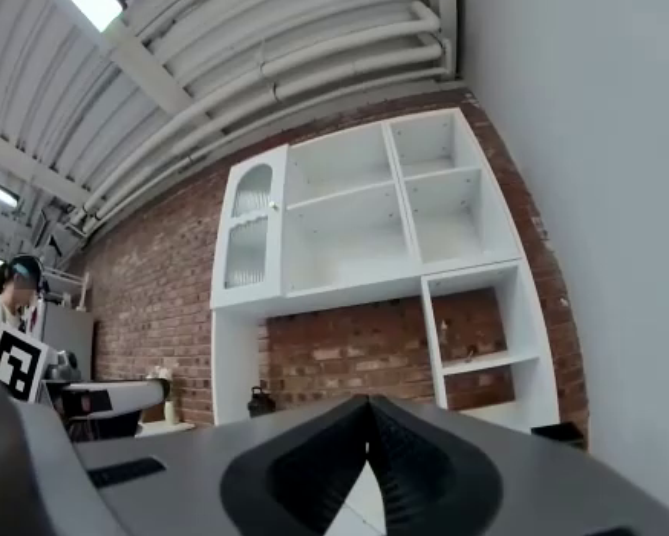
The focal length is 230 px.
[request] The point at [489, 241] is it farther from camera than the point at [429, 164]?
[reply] Nope
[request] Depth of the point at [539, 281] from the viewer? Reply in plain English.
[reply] It's 69.1 cm away.
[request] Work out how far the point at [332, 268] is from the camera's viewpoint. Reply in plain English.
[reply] Its depth is about 93.9 cm.
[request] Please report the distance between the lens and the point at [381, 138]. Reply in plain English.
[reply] It's 86.4 cm away.
